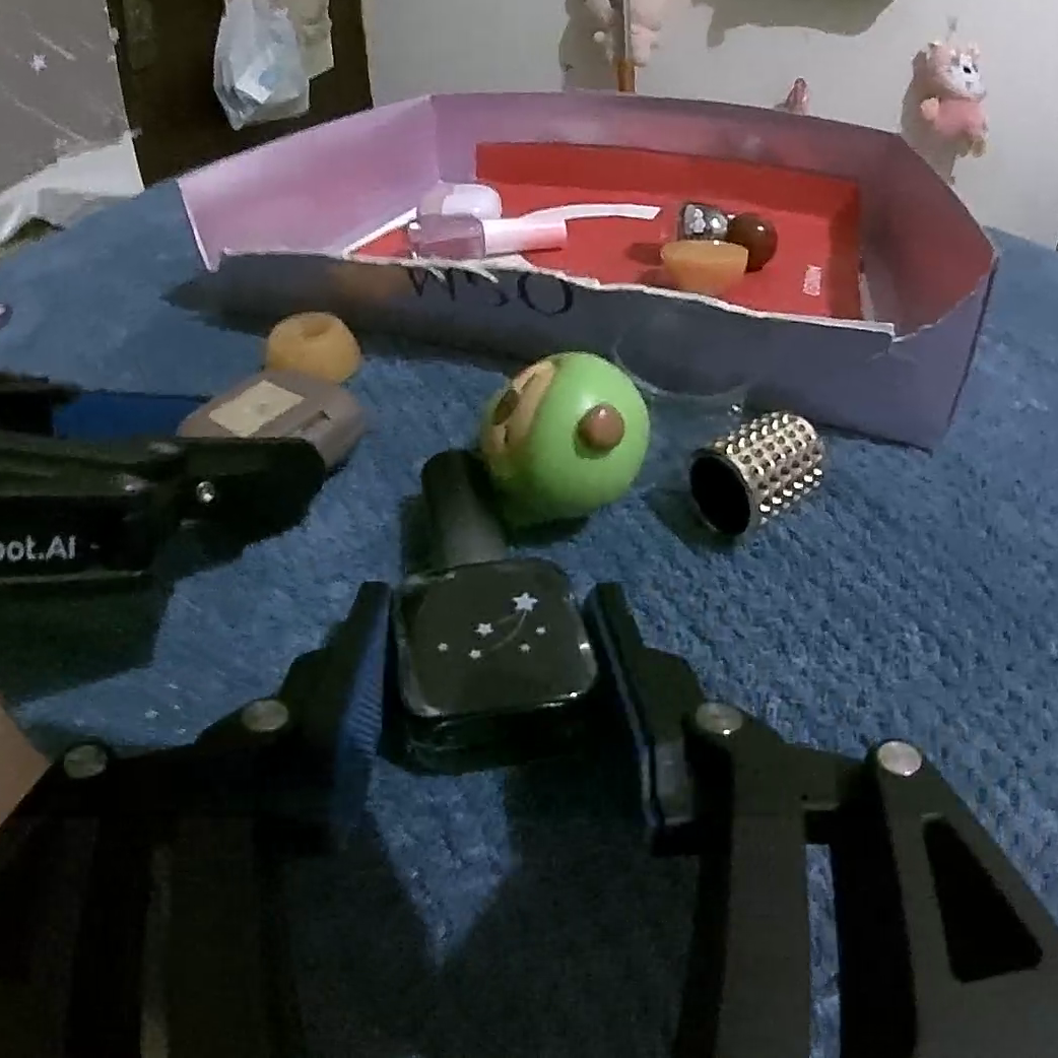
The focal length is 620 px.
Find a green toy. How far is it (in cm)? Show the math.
Location: (569, 449)
Opposite edges: (484, 467), (647, 406)
Span in pixels = sqrt((647 - 484)**2 + (467 - 406)**2) = 174 px
Physical span ~ 3.7 cm
Depth = focal length * physical span / span in pixels = 620 * 3.7 / 174 = 13.2 cm
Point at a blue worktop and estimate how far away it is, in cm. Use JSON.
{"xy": [994, 651], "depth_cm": 9.9}
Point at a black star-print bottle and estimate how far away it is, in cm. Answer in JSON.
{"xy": [492, 657], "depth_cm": 9.5}
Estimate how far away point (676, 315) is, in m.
0.16
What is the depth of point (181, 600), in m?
0.13
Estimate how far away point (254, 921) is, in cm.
4.2
